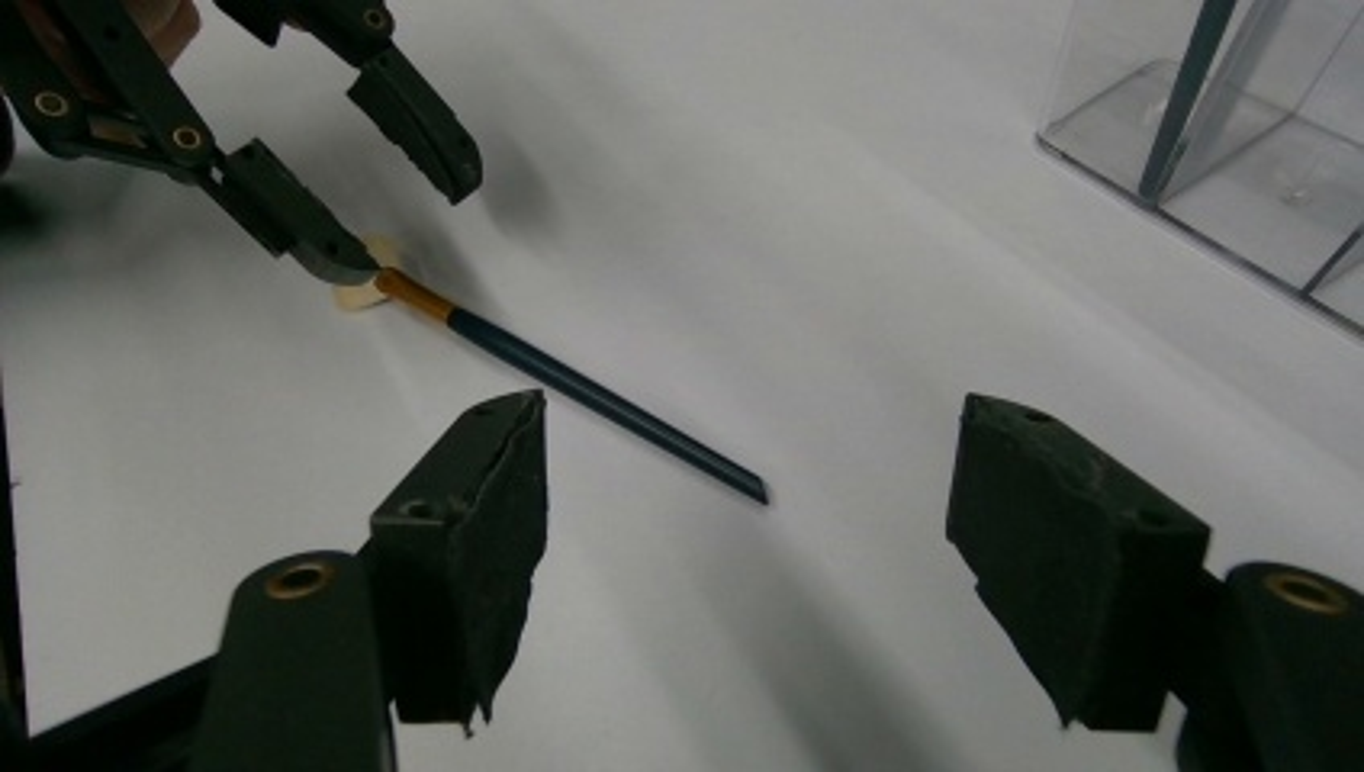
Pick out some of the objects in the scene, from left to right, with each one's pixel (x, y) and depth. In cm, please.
1. dark stick: [1169, 156], 17.5 cm
2. clear acrylic holder: [1240, 123], 15.8 cm

